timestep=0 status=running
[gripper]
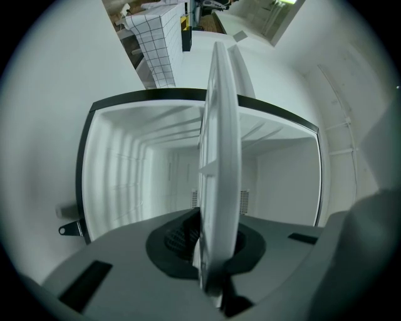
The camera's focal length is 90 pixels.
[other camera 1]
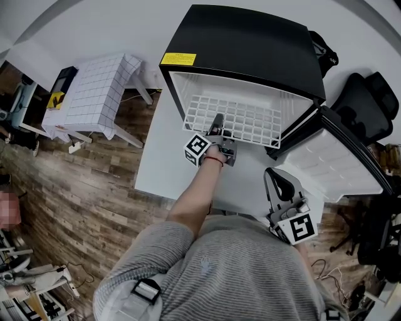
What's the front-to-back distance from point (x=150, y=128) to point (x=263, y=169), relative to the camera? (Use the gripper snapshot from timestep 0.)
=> 13.7 cm
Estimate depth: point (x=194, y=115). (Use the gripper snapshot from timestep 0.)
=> 12.1 cm
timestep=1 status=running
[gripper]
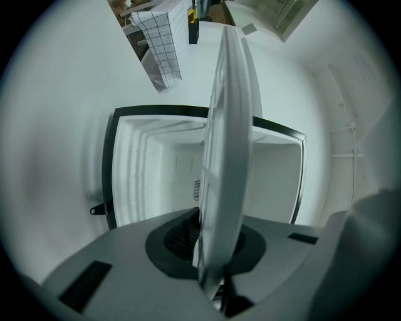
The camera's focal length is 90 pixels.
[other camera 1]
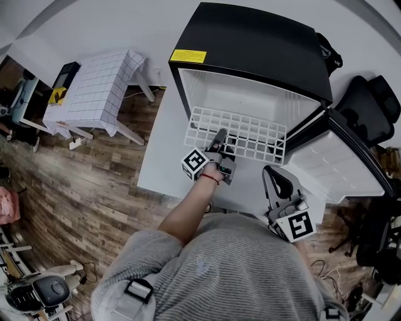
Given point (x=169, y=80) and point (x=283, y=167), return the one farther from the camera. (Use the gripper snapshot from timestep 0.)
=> point (x=169, y=80)
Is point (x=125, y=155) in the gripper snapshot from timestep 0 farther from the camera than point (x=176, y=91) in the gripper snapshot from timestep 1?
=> no
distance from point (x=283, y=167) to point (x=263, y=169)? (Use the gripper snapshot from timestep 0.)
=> 8.2 cm
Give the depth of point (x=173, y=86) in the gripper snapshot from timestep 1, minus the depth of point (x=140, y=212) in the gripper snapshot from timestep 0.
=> 42.3 cm
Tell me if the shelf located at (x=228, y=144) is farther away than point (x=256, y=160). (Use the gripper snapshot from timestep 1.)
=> no
